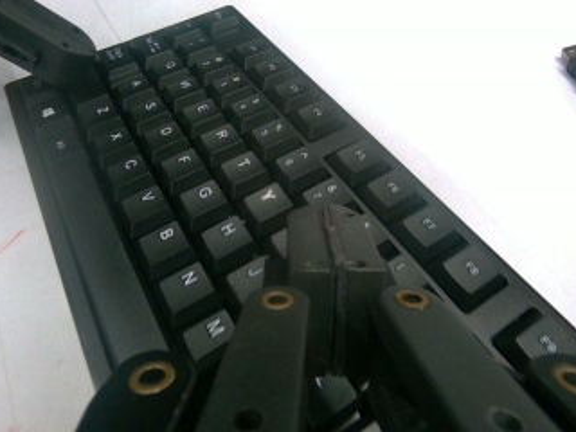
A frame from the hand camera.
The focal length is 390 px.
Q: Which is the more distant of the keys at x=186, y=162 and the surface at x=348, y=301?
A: The keys at x=186, y=162
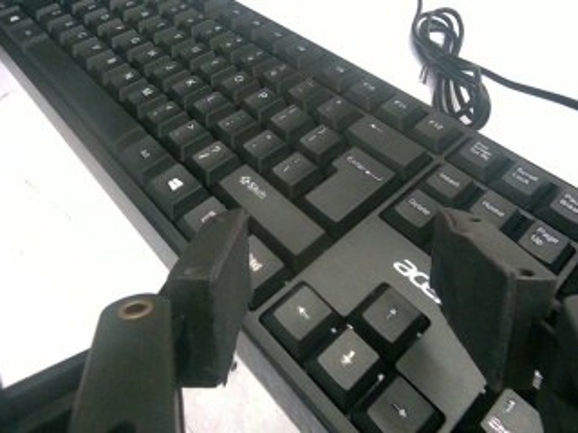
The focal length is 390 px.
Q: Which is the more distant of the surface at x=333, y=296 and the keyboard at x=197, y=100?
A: The keyboard at x=197, y=100
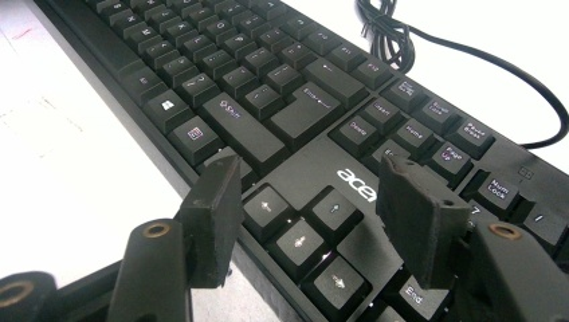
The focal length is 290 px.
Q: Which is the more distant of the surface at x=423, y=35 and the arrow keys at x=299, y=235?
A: The surface at x=423, y=35
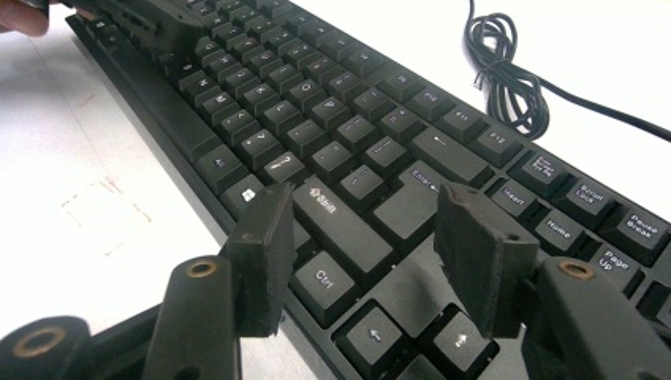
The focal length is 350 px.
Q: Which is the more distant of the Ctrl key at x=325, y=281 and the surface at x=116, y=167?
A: The surface at x=116, y=167
